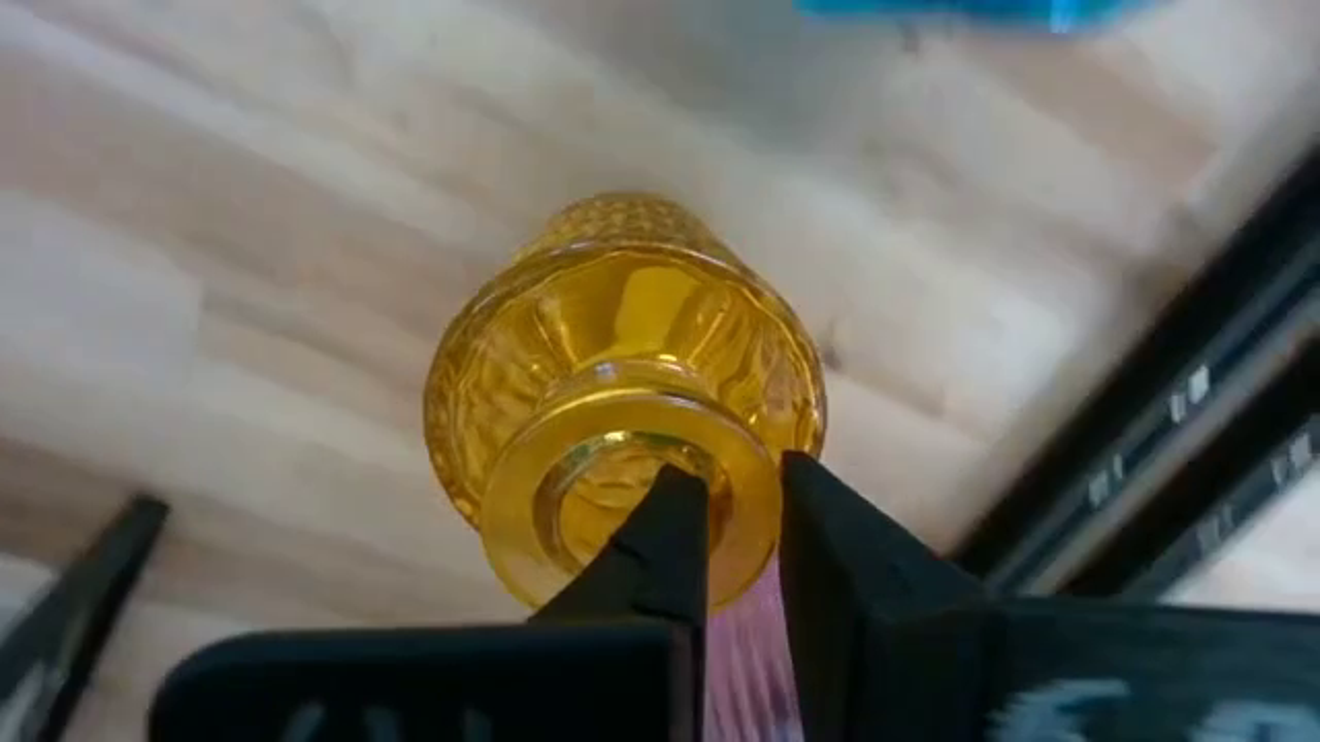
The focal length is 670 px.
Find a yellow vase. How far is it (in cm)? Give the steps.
Location: (625, 363)
Endpoints: (486, 284), (763, 561)
Span in the image = sqrt((763 - 486)^2 + (561 - 284)^2) = 392 px
True span ≈ 6.2 cm
Distance from the camera = focal length * true span / span in the image = 670 * 6.2 / 392 = 10.6 cm
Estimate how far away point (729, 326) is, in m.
0.11
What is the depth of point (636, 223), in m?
0.13
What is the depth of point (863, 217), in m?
0.19
